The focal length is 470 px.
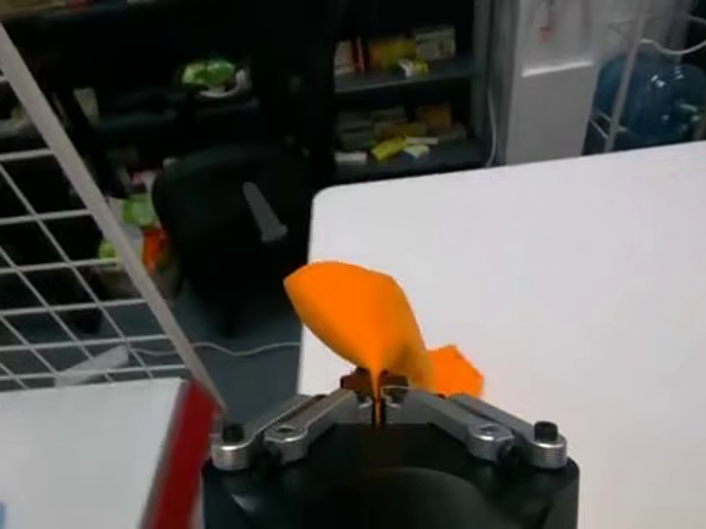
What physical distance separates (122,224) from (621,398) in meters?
1.683

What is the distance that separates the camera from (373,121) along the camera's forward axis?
1954 millimetres

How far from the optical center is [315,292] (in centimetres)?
26.0

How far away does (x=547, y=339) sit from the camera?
438 mm

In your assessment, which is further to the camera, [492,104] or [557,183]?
[492,104]

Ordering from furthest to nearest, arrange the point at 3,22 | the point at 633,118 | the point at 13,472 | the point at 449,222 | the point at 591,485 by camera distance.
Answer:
1. the point at 633,118
2. the point at 3,22
3. the point at 449,222
4. the point at 13,472
5. the point at 591,485

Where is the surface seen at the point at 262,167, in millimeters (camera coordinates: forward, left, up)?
(1089, 209, 223)

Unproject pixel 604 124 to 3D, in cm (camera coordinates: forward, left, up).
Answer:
(180.1, -96.1, 53.5)

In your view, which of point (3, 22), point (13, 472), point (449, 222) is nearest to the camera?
point (13, 472)

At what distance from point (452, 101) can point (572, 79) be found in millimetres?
510

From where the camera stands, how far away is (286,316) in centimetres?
155.0

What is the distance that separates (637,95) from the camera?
1674 mm

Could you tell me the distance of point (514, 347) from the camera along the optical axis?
0.438 m

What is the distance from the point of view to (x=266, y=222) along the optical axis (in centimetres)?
122.6

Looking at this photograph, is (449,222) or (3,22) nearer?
(449,222)

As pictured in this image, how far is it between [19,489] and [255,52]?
4.219 ft

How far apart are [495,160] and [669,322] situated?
152.6cm

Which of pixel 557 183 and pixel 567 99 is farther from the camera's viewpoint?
pixel 567 99

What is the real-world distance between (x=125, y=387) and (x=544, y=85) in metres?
1.606

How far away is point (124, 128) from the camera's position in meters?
1.681

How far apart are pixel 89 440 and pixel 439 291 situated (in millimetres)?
373

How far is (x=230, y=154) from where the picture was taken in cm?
103.9

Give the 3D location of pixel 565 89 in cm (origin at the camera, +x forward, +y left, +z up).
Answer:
(162.2, -73.1, 60.0)
